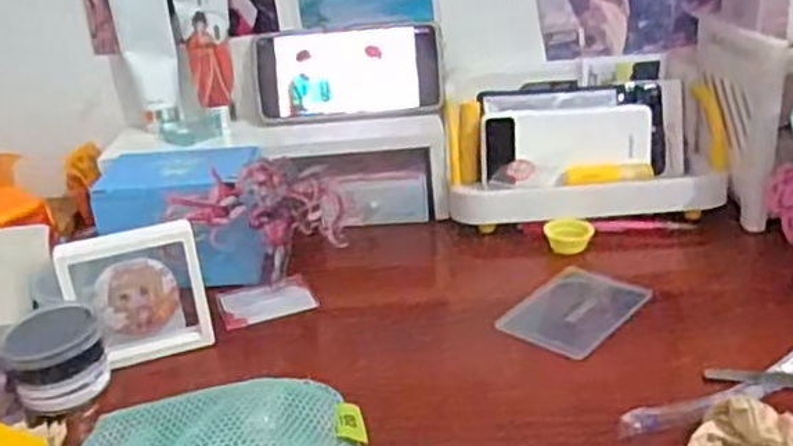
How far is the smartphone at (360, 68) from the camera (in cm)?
73.3
